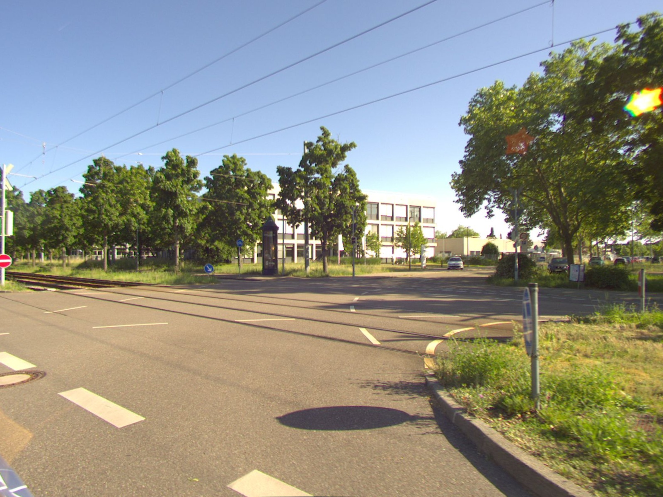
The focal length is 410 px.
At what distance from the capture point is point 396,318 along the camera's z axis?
10274mm

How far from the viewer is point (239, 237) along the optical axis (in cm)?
4095

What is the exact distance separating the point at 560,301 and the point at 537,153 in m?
11.7

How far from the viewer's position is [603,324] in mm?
9210

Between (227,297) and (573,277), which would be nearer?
(227,297)

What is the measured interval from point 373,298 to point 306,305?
3943 mm

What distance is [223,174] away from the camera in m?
41.4

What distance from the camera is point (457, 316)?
10.5 meters

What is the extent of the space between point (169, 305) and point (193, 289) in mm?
7756

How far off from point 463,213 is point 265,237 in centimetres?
1725

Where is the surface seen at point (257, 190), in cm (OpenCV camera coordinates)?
(-766, -580, 4236)

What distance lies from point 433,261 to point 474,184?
5130 centimetres

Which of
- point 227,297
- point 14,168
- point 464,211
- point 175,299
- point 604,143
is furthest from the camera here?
point 464,211

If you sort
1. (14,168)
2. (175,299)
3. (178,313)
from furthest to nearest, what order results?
1. (14,168)
2. (175,299)
3. (178,313)

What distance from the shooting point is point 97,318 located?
9.85 m

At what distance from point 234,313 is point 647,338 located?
8.82 metres

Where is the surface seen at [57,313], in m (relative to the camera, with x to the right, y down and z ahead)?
(-7.54, 1.74, 11.04)

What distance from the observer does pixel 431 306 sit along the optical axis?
13122 millimetres

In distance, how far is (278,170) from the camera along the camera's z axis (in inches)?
1340

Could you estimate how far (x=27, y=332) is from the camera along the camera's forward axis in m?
8.10

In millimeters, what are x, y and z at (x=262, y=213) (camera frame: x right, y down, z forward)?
(-7087, -3462, 41806)

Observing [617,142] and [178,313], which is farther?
[617,142]

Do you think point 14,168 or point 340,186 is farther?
point 340,186
